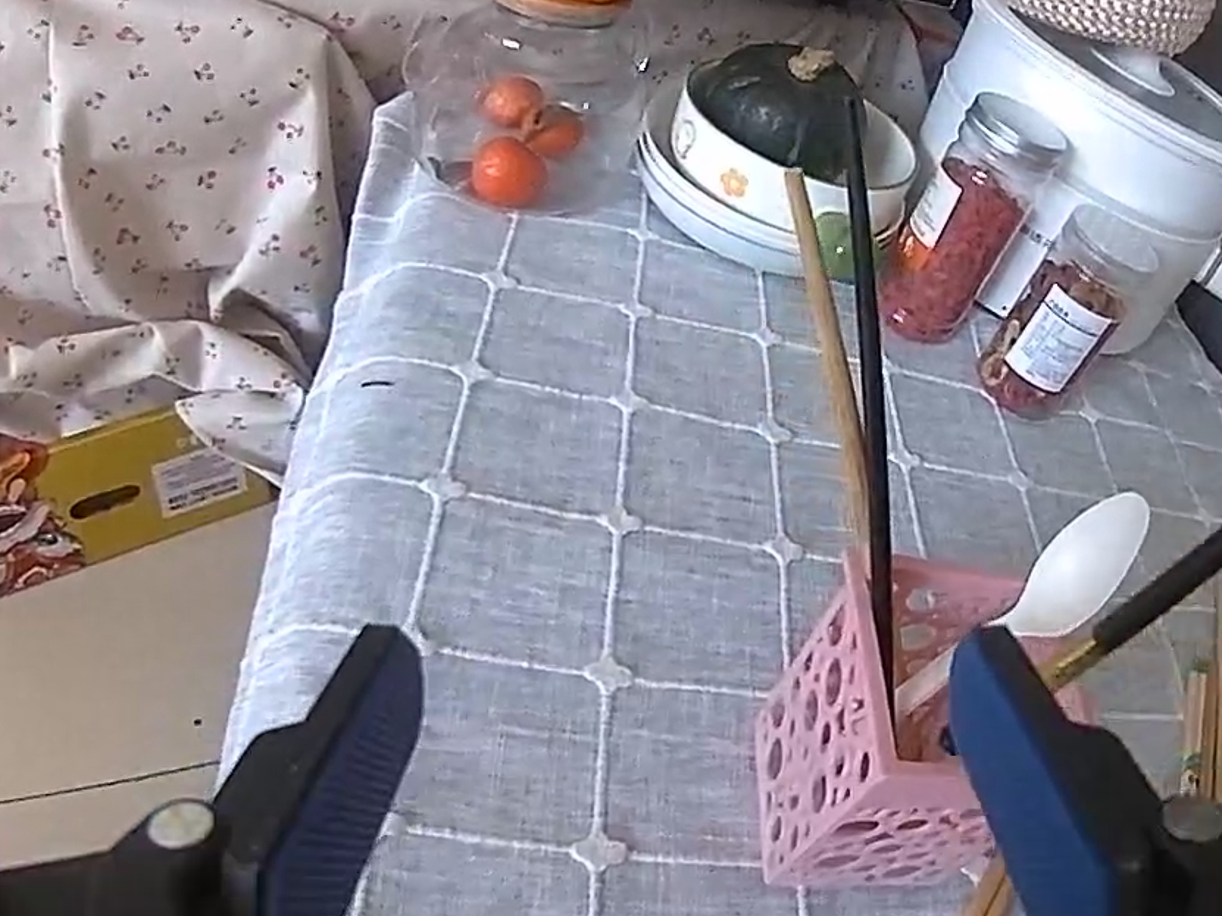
Operator: Please report the distance between the lens and the pink perforated utensil basket. Tell me briefly.
Robot: Estimated at 23.1 centimetres.
Operator: Please report the distance between the lens and the white spoon near (1093, 550). Tell me briefly.
Robot: Estimated at 24.9 centimetres.
Operator: Please report the distance between the lens and the green squash near (783, 99). Tell me briefly.
Robot: Estimated at 49.2 centimetres.
